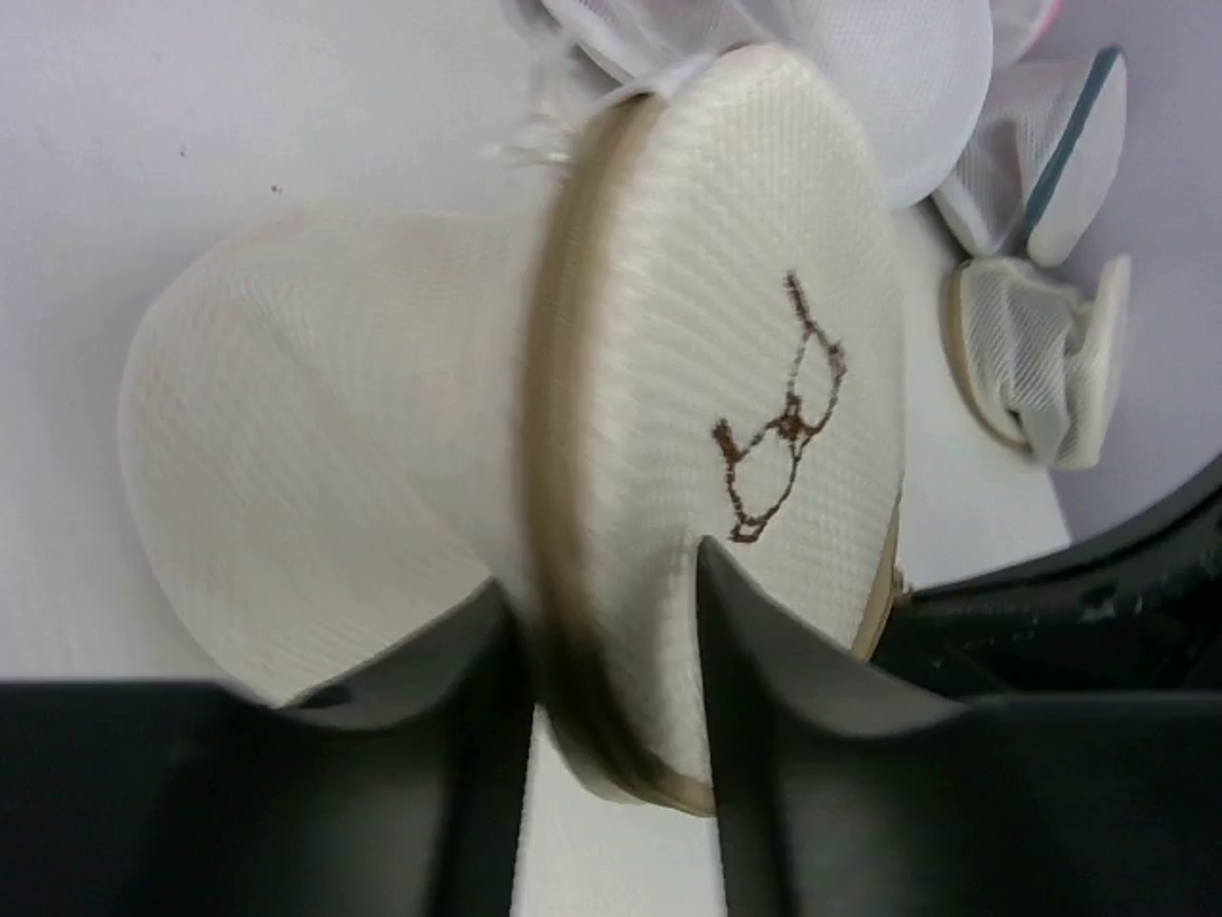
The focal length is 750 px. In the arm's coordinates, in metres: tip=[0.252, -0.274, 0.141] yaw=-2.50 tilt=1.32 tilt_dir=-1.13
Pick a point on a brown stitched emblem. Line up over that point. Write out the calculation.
Brown stitched emblem: pixel (791, 428)
Going straight down, the gripper lands at: (613, 555)
Error right in the picture ≈ 0.034 m
Error up in the picture ≈ 0.030 m
Picture right, in the arm's axes = (cos(yaw), sin(yaw)) = (cos(-2.50), sin(-2.50)) = (-0.801, -0.598)
Picture up, in the arm's axes = (-sin(yaw), cos(yaw)) = (0.598, -0.801)
Move = error right · picture right + error up · picture up = 0.034 · (-0.801, -0.598) + 0.030 · (0.598, -0.801) = (-0.009, -0.044) m
Goal = tip + move = (0.252, -0.274) + (-0.009, -0.044) = (0.243, -0.318) m
Distance to move = √((-0.009)² + (-0.044)²) = 0.045 m
Lined up before the move (within 0.02 m)? 0.045 ≥ 0.02, so no
